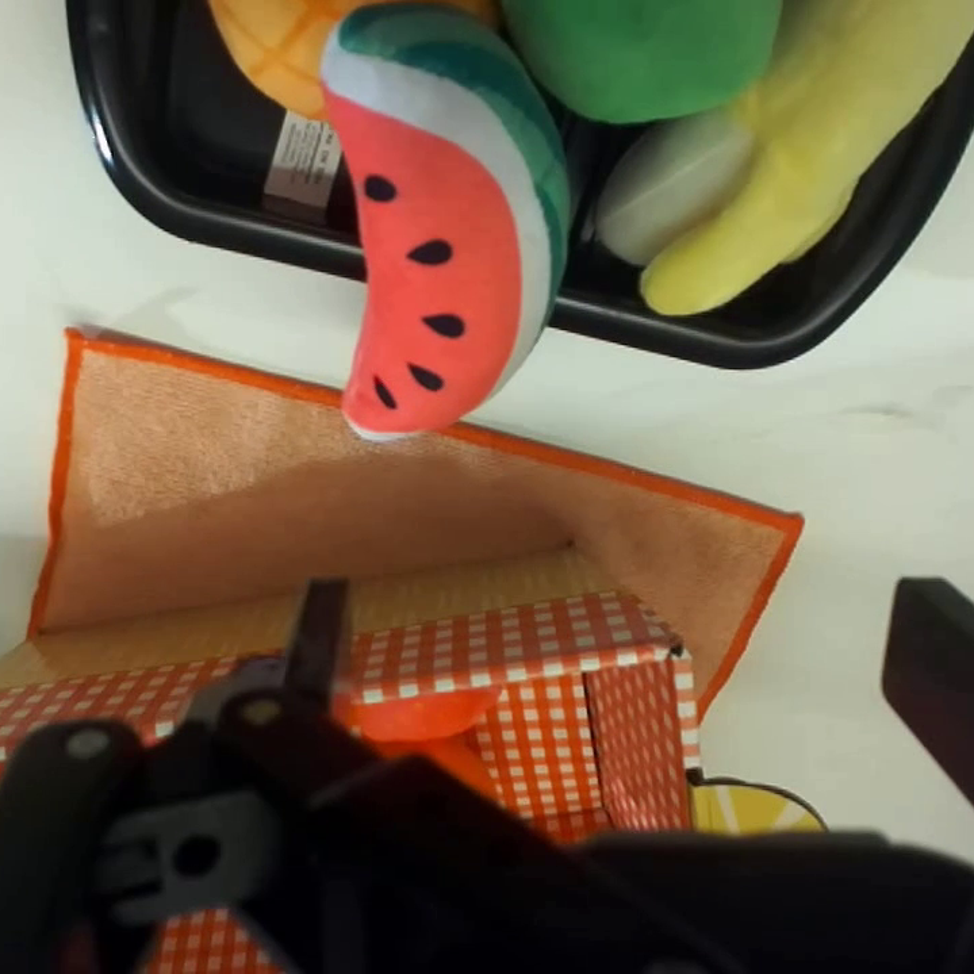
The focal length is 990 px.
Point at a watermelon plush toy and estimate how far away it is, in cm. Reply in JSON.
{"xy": [436, 110], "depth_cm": 19.5}
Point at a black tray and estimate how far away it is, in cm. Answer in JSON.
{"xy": [183, 123], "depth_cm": 30.7}
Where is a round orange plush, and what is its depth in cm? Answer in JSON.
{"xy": [280, 42], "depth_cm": 23.9}
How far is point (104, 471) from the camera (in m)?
0.367
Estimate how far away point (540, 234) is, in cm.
21.4
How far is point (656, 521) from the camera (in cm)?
37.4
